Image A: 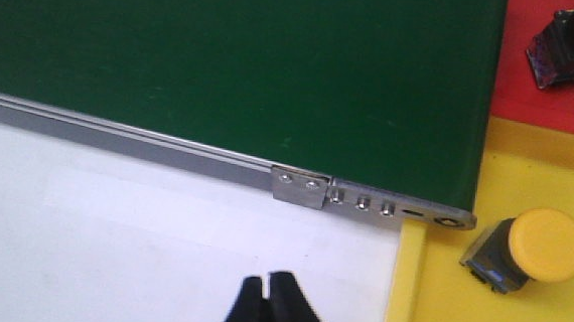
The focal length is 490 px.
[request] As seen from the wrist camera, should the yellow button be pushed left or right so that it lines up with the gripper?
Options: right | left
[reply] left
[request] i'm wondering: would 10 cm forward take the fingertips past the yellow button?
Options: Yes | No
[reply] No
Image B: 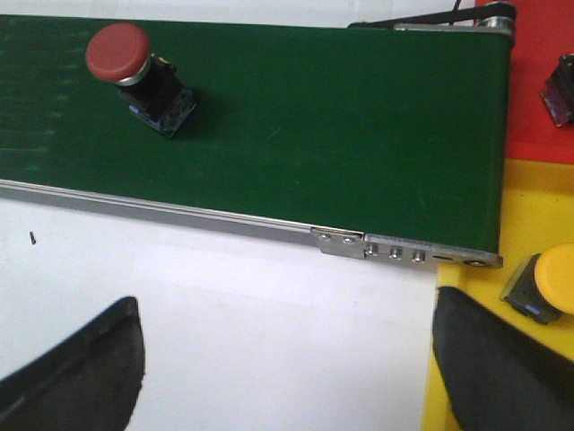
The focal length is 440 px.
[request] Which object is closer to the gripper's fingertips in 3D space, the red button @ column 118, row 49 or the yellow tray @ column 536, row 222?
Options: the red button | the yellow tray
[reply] the red button
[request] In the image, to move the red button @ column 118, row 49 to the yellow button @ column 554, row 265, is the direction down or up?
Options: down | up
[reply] down
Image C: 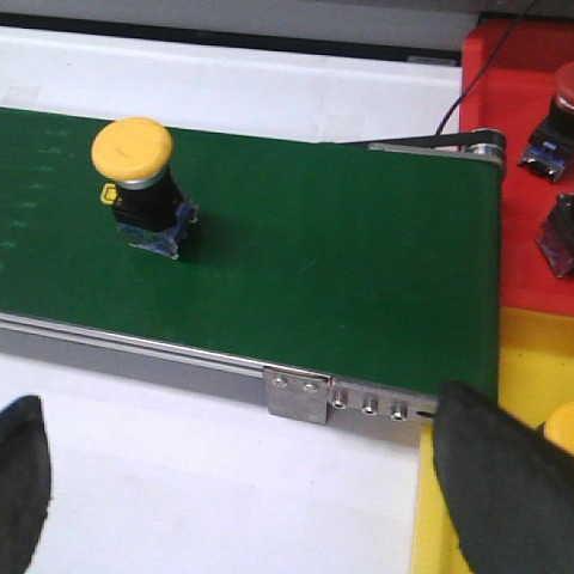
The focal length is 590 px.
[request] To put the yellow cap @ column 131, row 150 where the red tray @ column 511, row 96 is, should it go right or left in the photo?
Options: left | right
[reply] right
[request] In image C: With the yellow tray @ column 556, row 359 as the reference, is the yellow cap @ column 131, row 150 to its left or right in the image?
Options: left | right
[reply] left
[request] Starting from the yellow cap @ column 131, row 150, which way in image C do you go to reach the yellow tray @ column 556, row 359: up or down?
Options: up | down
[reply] down
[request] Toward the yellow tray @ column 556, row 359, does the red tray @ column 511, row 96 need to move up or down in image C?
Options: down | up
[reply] down
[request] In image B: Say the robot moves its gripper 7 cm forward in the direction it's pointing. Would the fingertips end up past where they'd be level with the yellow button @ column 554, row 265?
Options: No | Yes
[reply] No
